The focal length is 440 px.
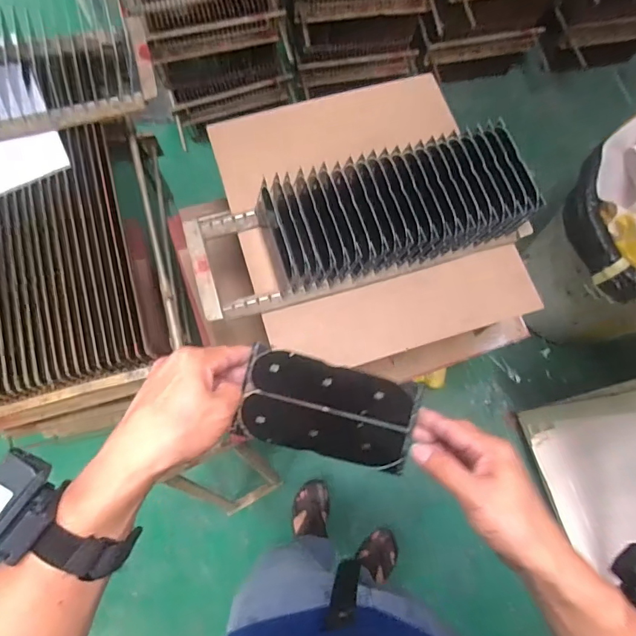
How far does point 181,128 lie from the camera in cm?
152.0

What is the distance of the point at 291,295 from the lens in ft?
2.258

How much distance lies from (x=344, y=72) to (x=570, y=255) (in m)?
0.993

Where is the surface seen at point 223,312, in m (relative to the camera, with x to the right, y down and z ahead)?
(-0.145, -0.008, 0.679)

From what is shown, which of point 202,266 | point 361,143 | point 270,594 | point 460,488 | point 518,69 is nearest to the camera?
point 460,488

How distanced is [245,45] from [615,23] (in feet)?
3.890

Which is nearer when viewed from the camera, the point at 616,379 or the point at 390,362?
the point at 390,362

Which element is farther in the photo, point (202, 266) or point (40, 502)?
point (202, 266)

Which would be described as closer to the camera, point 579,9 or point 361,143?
point 361,143

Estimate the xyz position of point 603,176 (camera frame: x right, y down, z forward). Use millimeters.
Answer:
(699, -347, 1088)

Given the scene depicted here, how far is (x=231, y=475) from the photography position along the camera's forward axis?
4.292 ft

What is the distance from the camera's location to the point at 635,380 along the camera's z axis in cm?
117.8

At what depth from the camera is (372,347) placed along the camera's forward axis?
70.3 cm

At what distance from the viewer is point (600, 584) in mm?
308

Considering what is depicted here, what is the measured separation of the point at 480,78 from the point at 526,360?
1225 millimetres

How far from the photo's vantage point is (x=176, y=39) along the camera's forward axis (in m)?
1.280

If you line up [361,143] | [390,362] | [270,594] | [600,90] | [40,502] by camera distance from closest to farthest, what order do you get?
[40,502] < [270,594] < [361,143] < [390,362] < [600,90]

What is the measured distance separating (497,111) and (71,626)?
6.929ft

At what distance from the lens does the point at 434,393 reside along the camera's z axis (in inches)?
58.09

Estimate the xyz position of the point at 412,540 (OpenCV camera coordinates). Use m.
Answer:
(0.268, 0.632, 1.260)

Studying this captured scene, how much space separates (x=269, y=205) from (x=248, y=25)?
906 millimetres

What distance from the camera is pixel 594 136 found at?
4.709ft

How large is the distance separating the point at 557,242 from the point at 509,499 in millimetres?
1031
